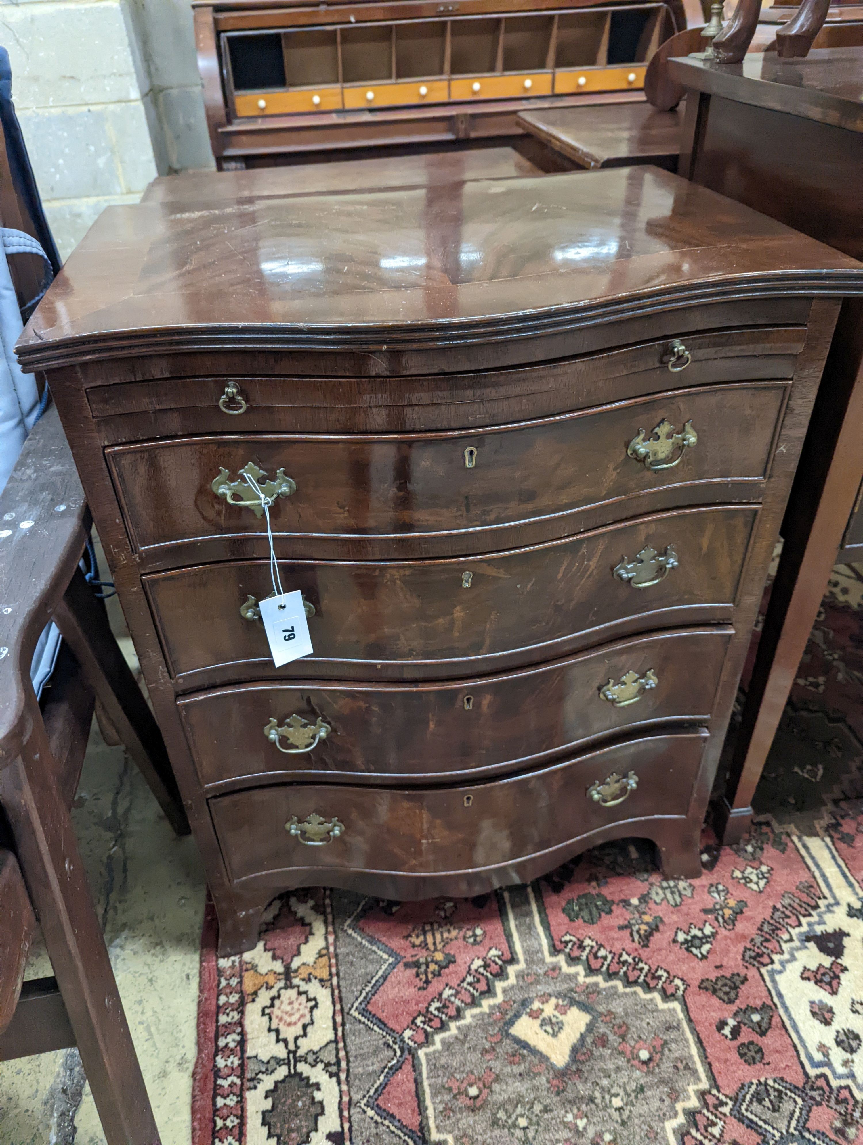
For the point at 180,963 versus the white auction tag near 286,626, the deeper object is the point at 180,963.
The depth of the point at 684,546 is 82.5 cm.
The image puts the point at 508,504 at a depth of 74.6 cm.
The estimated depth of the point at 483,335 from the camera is 66.0 cm.
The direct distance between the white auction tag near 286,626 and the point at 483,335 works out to 27.4 cm.
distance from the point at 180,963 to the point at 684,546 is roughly 63.2 cm
